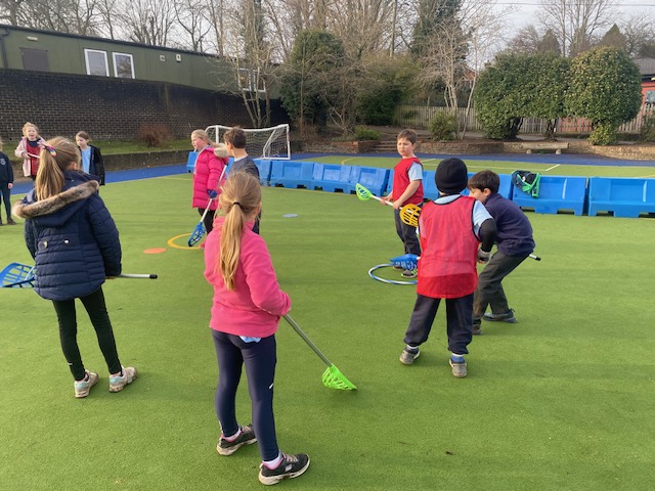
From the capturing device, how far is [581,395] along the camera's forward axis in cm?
341

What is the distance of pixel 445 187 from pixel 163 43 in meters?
42.9

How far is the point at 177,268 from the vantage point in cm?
650

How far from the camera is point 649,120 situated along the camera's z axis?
81.6ft

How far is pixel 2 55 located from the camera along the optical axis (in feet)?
64.5

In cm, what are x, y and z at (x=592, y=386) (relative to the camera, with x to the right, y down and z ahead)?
(200, 106, 353)

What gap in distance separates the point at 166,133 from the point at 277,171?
1094 cm

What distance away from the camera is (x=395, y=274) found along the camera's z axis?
6203 mm

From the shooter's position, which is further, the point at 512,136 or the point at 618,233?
the point at 512,136

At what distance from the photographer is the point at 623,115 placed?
22719mm

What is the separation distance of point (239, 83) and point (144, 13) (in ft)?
61.1

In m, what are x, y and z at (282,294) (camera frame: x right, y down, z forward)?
(-0.23, 0.25, 2.43)

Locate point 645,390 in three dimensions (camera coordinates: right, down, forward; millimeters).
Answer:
(2356, 1074, 3461)

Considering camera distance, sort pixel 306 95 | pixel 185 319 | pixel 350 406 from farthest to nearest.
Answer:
pixel 306 95 > pixel 185 319 > pixel 350 406

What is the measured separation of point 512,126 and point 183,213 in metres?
21.7

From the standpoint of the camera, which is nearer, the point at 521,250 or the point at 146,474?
the point at 146,474

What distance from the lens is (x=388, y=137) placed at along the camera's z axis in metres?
29.2

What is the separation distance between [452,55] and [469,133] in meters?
5.92

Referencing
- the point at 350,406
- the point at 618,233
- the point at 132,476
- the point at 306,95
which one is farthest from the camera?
the point at 306,95

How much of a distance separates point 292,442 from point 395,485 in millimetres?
702

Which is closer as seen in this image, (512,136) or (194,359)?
(194,359)

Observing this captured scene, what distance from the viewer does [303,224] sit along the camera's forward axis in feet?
30.0

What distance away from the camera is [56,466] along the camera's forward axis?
2758mm
